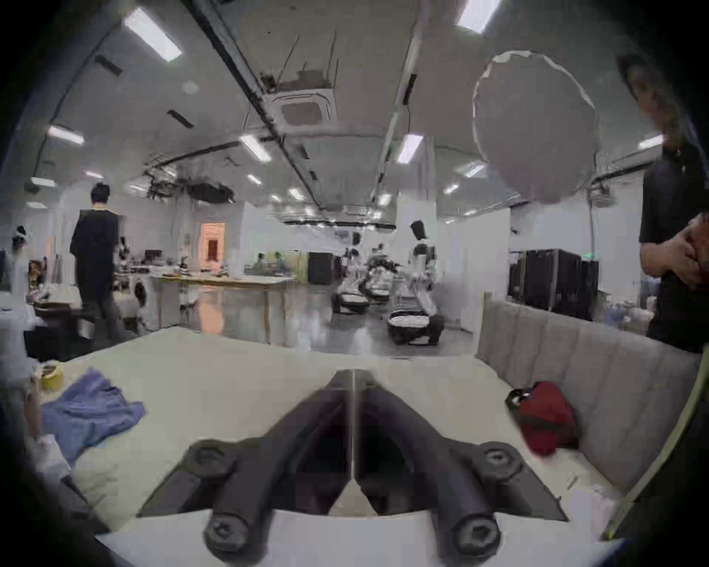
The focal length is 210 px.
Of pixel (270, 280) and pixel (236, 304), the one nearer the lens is pixel (270, 280).
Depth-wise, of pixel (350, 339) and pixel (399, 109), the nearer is pixel (350, 339).
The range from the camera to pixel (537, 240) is 5.2 metres.
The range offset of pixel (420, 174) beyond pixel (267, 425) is 5.1 metres.
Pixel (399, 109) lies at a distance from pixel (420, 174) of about 2.5 metres.
